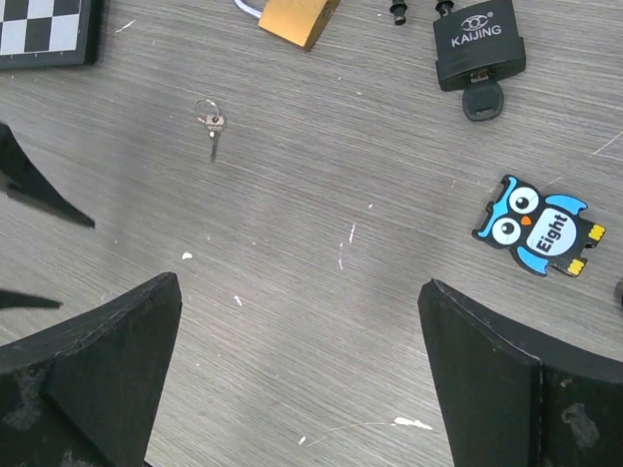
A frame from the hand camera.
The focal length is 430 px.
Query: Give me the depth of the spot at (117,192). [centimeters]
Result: 42.0 centimeters or so.
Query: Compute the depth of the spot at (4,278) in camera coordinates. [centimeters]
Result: 46.5 centimeters, roughly.
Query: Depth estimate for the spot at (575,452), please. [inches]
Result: 2.6 inches or so.
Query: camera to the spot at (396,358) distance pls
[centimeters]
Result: Its depth is about 32.5 centimeters.
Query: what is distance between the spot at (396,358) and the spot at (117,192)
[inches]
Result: approx 11.9 inches
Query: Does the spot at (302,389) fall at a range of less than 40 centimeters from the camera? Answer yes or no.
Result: Yes.
